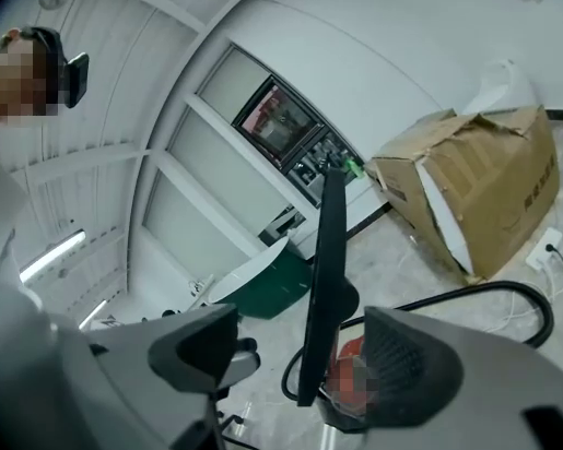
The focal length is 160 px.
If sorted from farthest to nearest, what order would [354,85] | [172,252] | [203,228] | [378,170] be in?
[172,252] > [203,228] > [354,85] > [378,170]

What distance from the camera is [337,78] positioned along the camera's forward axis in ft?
3.635

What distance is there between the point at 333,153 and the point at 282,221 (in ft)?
4.224

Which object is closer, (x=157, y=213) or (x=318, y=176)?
(x=318, y=176)

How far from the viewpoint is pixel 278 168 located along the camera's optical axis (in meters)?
1.898

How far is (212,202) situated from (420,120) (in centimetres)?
245.2

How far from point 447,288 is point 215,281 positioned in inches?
114.88

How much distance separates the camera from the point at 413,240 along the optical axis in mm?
940

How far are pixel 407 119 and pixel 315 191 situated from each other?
1234 mm

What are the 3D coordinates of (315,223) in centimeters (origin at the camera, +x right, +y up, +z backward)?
(37.0, 1.7, -177.5)

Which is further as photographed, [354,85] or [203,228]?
[203,228]

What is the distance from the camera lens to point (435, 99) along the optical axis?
0.886 metres

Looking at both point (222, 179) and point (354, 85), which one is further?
point (222, 179)

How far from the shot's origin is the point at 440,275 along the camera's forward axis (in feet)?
2.035

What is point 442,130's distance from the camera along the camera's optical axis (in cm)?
34.4

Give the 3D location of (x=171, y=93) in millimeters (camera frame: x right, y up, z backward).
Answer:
(-1423, 1618, -1553)

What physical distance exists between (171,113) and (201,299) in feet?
8.654

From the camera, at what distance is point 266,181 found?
1896 mm

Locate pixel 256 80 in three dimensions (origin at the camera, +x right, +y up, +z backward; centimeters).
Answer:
(-32.1, 160.9, -149.2)

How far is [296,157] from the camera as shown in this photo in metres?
1.804

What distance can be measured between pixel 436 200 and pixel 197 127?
96.23 inches

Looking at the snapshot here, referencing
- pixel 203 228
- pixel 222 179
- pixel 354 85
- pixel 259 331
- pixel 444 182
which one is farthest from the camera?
pixel 203 228

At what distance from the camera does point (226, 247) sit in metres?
2.443
